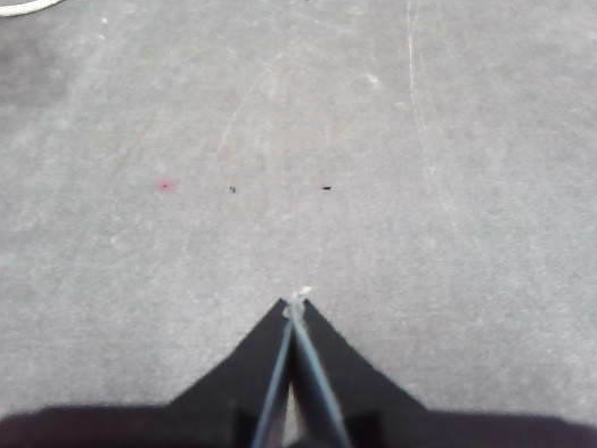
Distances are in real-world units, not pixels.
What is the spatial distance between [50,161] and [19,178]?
0.063 ft

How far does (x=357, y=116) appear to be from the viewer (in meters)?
0.341

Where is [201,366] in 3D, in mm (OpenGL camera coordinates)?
(-40, -59, -214)

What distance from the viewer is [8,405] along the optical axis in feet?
0.652

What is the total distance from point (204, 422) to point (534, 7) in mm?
520

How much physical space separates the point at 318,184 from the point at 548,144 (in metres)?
0.157

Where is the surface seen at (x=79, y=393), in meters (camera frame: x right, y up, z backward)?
(-0.086, -0.066, -0.204)

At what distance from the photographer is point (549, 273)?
0.849ft

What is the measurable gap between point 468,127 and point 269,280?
182mm

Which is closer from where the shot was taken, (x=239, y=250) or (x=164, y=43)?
(x=239, y=250)

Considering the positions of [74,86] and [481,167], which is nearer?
[481,167]

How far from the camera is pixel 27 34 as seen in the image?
388mm

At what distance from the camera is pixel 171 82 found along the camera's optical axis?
14.00 inches

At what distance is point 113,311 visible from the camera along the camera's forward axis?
22.9 cm

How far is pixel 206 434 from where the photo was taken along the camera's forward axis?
0.055 metres

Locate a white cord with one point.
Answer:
(16, 10)

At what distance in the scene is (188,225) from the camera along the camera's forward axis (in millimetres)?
267

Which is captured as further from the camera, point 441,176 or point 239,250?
point 441,176
